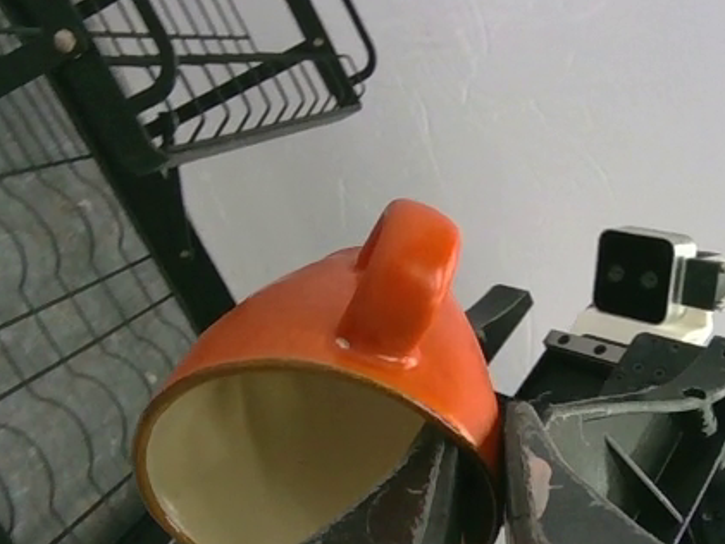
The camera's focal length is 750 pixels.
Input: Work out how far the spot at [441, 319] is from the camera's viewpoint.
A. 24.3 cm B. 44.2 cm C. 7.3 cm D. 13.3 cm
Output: D.
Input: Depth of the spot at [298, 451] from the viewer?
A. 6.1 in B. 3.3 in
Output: A.
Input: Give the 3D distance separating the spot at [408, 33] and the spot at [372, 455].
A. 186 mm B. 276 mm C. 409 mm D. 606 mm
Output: D.
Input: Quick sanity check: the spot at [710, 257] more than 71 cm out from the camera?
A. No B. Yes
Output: A.
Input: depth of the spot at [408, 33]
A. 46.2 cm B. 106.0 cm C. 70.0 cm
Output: C.
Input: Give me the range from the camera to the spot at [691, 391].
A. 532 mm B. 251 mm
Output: B.
